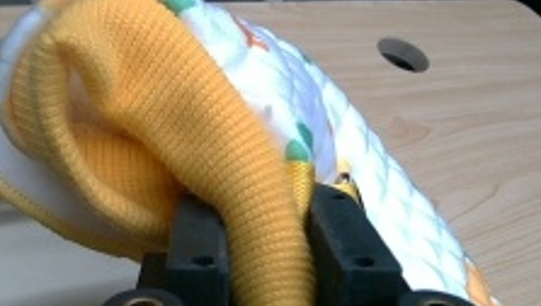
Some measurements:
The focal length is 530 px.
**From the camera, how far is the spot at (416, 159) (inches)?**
about 15.5 inches

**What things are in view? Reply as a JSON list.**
["ribbed yellow fabric", "quilted white fabric with coloured patches", "black gripper jaws", "light wood-grain surface with a hole"]

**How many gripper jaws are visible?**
Two

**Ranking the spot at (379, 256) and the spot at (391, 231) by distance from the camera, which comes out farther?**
the spot at (391, 231)

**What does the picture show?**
A black two-jawed gripper holds the ribbed yellow part of a quilted white fabric item with coloured patches, above a light wood-grain surface.

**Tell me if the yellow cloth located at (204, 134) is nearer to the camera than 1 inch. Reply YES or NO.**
NO

